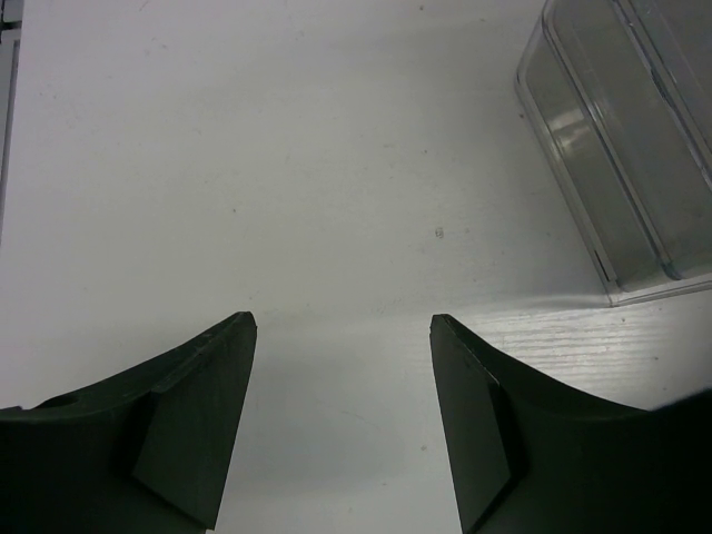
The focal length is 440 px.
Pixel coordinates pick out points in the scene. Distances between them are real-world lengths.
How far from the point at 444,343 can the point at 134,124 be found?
29.0 centimetres

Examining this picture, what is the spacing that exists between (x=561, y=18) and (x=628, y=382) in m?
0.204

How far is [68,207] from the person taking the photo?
0.302m

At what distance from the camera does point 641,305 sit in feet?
0.837

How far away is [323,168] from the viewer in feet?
0.952

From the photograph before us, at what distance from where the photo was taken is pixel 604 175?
0.758 ft

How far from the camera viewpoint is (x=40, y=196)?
1.004 feet

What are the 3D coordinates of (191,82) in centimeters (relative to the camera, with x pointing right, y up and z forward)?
(-12.1, 13.7, 31.2)

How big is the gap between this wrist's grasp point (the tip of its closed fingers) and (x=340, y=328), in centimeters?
12.1

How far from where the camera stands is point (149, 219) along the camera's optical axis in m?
0.295

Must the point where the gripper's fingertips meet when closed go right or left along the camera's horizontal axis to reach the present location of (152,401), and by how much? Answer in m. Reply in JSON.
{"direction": "left", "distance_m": 0.031}

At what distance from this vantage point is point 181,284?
0.932ft

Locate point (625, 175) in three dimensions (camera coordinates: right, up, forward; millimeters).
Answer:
(133, 49, 215)

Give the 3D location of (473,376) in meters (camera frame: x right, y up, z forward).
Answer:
(0.025, -0.023, 0.096)

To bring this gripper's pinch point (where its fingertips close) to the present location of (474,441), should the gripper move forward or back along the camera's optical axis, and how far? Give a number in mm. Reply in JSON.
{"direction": "back", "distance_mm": 54}

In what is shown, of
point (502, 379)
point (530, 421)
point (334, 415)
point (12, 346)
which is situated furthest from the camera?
point (12, 346)

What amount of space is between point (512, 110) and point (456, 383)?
23.3 cm

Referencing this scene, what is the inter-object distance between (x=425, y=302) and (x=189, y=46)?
0.254 metres

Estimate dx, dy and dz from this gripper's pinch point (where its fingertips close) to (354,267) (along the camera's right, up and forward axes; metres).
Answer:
(0.003, 0.020, 0.126)

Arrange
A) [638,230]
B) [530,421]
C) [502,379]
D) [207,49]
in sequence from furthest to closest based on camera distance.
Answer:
[207,49] > [638,230] > [502,379] > [530,421]

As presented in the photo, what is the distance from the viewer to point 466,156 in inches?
11.13

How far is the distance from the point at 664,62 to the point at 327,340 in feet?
0.697

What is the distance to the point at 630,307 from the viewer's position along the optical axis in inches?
10.05

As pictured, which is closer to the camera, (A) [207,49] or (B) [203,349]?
(B) [203,349]

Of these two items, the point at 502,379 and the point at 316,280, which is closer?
the point at 502,379

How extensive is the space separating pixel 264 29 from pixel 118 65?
0.113 meters

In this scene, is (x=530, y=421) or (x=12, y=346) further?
(x=12, y=346)
